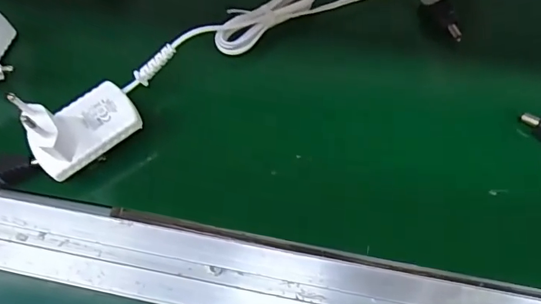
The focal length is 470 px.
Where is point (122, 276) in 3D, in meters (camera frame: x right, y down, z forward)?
(-0.078, 0.066, 0.253)

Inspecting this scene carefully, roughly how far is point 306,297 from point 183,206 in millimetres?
123

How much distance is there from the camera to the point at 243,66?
37.4cm

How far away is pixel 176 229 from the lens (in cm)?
26.7

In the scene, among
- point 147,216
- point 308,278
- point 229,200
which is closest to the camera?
point 308,278

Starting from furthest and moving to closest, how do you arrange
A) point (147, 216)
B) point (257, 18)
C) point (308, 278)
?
point (257, 18), point (147, 216), point (308, 278)

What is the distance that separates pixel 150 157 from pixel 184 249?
7.7 cm

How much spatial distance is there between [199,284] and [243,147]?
0.137 metres

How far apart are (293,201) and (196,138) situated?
0.329 ft

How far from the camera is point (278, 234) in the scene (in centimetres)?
37.5

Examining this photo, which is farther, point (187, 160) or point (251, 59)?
point (251, 59)

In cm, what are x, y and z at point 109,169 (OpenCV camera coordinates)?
(-9.9, 1.1, 29.7)

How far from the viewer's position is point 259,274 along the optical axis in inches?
9.91

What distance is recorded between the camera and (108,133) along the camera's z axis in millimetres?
277

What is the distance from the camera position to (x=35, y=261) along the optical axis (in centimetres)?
26.1

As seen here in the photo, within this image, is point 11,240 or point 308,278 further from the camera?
point 11,240

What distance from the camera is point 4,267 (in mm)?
266

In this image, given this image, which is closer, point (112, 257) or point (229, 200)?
point (112, 257)

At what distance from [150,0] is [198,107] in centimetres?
12.8

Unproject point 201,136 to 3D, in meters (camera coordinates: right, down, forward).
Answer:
(-0.049, -0.011, 0.343)

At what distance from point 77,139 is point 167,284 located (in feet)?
0.323

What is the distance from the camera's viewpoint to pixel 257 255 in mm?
254

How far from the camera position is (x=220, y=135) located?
35.5cm
